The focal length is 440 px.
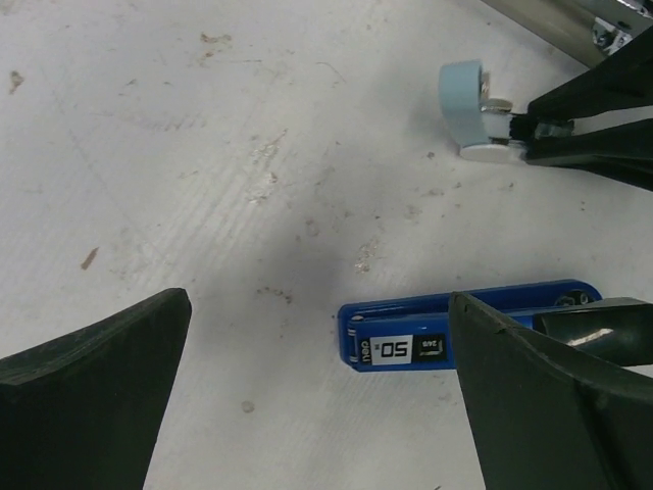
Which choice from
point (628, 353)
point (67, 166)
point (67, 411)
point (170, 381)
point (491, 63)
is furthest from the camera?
point (491, 63)

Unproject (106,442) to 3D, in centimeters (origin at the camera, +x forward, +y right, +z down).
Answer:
(9.7, -4.9, 4.4)

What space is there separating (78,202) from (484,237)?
0.214 m

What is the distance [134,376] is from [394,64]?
0.202 meters

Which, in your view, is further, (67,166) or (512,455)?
(67,166)

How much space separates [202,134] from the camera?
0.745 feet

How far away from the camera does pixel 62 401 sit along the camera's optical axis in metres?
0.081

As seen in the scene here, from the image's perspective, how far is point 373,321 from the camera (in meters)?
0.208

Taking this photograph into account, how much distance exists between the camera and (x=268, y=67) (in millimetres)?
231

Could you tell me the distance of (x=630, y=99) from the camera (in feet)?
0.681

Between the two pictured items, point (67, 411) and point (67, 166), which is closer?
point (67, 411)

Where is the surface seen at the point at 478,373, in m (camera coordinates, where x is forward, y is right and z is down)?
(0.118, 0.041, 0.035)

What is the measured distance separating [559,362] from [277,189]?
0.565 feet

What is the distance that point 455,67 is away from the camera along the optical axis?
6.99 inches

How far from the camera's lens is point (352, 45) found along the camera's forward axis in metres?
0.236

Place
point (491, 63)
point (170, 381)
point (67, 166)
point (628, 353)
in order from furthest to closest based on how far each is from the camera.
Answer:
point (491, 63) → point (67, 166) → point (628, 353) → point (170, 381)

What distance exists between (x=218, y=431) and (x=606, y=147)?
230 millimetres

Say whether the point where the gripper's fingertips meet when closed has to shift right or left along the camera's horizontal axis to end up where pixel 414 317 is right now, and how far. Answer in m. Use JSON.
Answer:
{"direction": "right", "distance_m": 0.045}

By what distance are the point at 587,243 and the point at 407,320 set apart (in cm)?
13.1

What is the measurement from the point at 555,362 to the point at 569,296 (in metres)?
0.180

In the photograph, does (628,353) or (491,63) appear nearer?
(628,353)

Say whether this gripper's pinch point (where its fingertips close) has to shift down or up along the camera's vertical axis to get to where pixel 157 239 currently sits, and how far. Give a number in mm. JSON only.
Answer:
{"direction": "up", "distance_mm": 22}

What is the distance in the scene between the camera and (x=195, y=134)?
0.227 metres

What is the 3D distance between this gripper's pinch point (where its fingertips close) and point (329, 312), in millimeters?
89

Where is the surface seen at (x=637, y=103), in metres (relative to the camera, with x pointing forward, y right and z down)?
(0.212, 0.152, -0.069)

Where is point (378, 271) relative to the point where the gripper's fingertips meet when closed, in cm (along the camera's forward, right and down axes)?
(9.0, 3.1, -0.5)

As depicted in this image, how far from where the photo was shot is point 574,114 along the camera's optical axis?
22.5 centimetres
